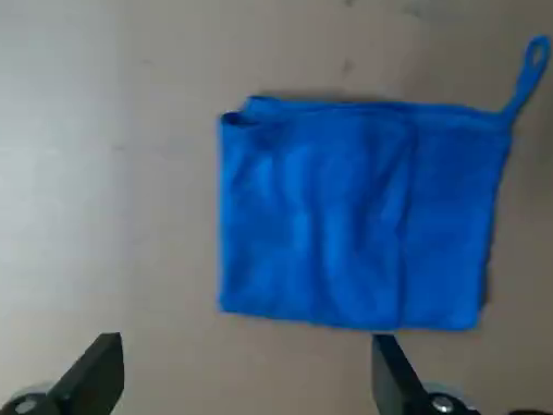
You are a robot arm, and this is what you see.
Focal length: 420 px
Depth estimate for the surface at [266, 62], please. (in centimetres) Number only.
23.9
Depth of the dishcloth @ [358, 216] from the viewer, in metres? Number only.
0.257
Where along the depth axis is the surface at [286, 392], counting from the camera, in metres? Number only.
0.312
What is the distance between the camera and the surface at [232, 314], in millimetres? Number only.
293
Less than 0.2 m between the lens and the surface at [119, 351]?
Yep.
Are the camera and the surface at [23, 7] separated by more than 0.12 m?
Yep.
